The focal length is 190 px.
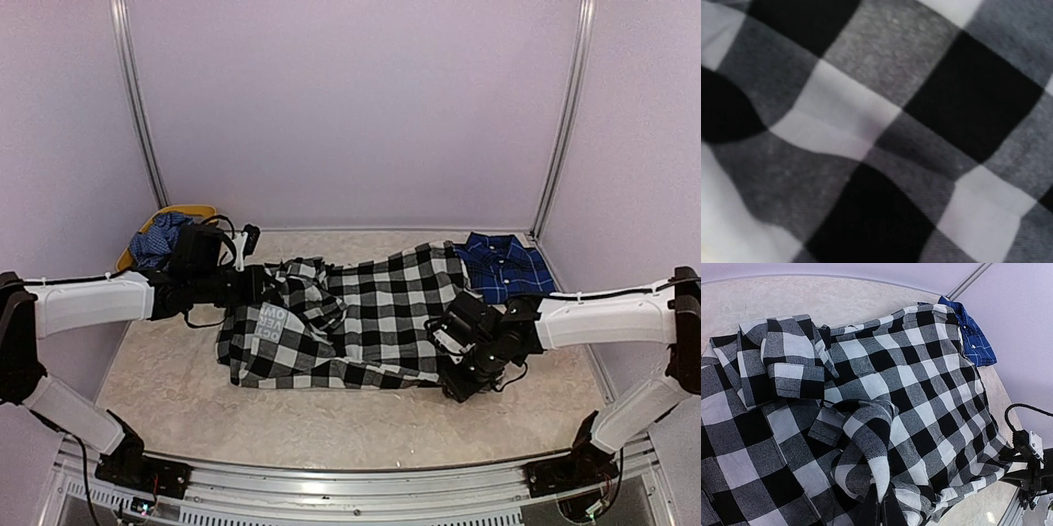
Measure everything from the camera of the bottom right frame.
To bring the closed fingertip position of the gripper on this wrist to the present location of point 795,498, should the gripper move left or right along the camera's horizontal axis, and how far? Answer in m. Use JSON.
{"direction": "left", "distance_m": 0.095}

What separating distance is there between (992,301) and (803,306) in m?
0.696

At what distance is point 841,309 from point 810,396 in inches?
8.55

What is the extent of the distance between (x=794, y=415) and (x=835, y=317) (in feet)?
0.678

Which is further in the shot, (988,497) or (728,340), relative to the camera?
(988,497)

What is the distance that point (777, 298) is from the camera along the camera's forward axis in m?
0.297

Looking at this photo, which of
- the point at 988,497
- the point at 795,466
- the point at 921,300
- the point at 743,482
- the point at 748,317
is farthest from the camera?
the point at 921,300

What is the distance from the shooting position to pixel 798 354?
0.229 metres

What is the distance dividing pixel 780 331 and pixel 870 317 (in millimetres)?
218

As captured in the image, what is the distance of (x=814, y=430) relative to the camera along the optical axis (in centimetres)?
23.6

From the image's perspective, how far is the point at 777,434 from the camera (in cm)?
21.1

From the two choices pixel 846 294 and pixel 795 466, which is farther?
pixel 846 294

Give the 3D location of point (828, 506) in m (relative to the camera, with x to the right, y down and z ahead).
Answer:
(-0.060, 0.137, 0.206)

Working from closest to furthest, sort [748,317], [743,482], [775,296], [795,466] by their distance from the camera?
1. [743,482]
2. [795,466]
3. [748,317]
4. [775,296]

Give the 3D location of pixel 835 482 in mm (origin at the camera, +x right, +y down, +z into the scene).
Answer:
(-52, 108, 218)

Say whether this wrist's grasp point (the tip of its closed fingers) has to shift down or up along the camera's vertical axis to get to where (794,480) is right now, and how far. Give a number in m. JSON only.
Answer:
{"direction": "down", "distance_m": 0.049}

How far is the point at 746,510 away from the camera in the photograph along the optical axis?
0.147 metres

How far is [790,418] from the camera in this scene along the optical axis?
22.8cm

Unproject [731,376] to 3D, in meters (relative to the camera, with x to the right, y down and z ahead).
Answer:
(-0.184, -0.024, 0.197)

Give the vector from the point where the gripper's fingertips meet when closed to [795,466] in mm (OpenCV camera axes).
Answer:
(-99, 35, 112)

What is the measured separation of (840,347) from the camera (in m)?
0.313

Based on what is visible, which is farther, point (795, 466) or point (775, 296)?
point (775, 296)

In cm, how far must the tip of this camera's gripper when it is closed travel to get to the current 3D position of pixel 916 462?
19.6

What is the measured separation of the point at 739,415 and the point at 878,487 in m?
0.199

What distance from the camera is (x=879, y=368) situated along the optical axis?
1.083 feet

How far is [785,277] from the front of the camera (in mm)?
326

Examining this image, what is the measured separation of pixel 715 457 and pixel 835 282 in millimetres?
415
